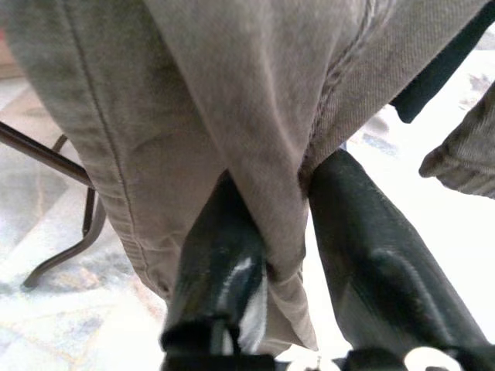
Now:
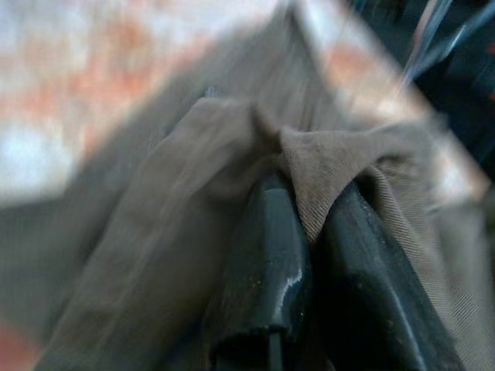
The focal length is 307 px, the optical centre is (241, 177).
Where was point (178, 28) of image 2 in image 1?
out of view
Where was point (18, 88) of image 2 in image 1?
out of view
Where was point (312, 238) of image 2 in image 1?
on the gripper
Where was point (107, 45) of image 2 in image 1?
out of view
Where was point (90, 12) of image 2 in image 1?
out of view
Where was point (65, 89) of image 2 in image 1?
out of view
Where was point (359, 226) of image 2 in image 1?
on the gripper
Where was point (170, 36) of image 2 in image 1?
out of view
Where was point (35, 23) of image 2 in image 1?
out of view
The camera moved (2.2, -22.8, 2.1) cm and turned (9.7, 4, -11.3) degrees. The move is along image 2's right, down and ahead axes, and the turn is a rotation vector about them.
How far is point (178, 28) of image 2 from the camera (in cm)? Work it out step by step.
Match in image 1: out of view, so can't triangulate
Depth by eye ≈ 34.1 cm
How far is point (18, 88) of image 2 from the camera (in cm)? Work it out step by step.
Match in image 1: out of view, so can't triangulate
Depth by eye ≈ 22.2 cm
